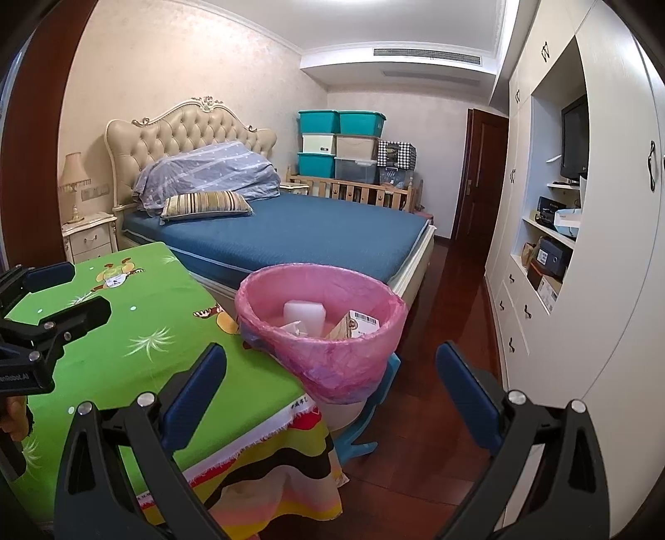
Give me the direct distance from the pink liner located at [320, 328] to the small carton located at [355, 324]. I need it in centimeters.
10.8
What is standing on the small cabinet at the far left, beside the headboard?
It is a table lamp with a beige shade.
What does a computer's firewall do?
Filters network traffic to block unwanted connections
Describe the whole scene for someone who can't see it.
This is a bedroom with a large bed, a tufted cream headboard and a wall of white cupboards over a dark reddish wood floor. A green cloth with cartoon figures covers a surface in the foreground, next to a bin lined with pink plastic, and storage boxes are stacked at the back. Black gripper arms reach in from the bottom and left edges.
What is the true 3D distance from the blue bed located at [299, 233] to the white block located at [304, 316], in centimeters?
80.7
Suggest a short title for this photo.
Bedroom seen past robot grippers
